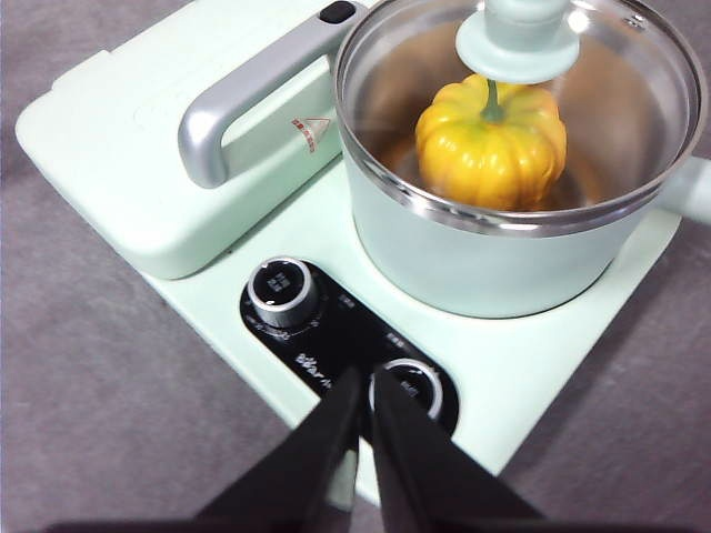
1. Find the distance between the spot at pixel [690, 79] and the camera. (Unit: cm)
21.5 cm
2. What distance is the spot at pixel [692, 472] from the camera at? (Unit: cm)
26.8 cm
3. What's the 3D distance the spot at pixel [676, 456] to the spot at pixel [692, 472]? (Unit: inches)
0.4 in
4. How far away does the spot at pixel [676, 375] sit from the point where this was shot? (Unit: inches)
11.6 in
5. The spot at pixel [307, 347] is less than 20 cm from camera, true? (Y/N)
N
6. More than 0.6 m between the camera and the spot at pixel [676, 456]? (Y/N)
N
